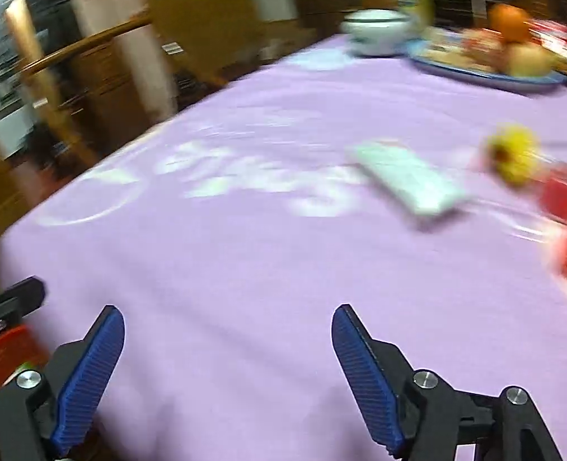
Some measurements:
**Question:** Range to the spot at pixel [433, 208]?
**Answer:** ~0.238 m

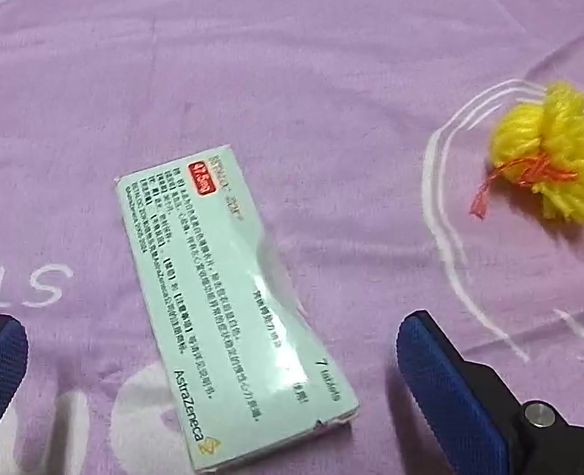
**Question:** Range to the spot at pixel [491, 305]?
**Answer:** ~0.148 m

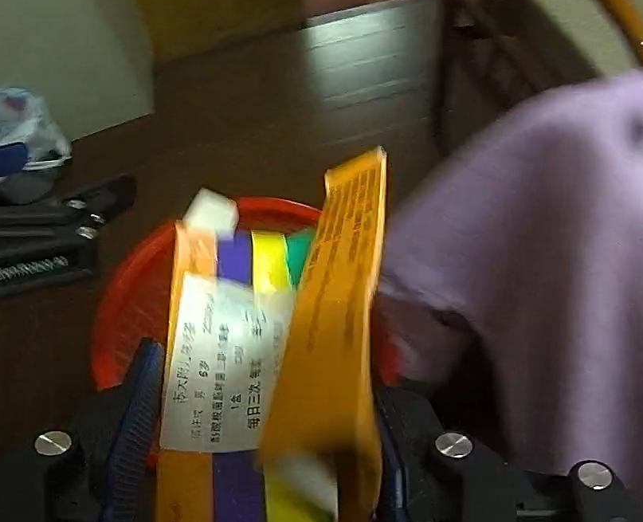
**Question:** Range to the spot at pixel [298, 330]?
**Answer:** ~0.117 m

